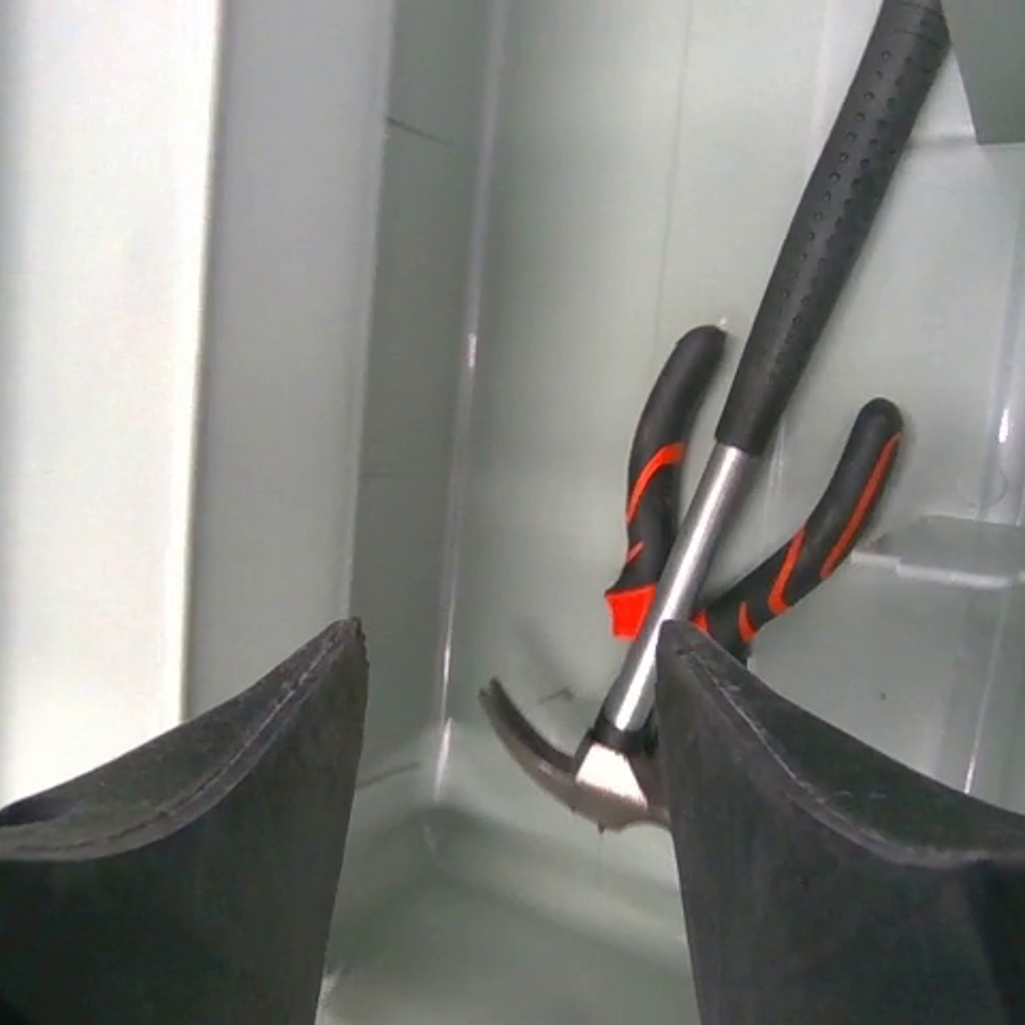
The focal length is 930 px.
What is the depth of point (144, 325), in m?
0.229
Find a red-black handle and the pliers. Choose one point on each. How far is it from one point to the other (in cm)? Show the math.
Red-black handle: at (667, 421), depth ≈ 27.3 cm
Pliers: at (767, 592), depth ≈ 25.6 cm
Difference across the image ≈ 5.5 cm
Depth difference = 27.3 − 25.6 = 1.7 cm
Straight-line distance = √(difference across the image² + depth difference²) = √(5.5² + 1.7²) = 5.8 cm
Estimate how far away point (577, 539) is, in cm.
31.1
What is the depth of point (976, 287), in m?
0.242
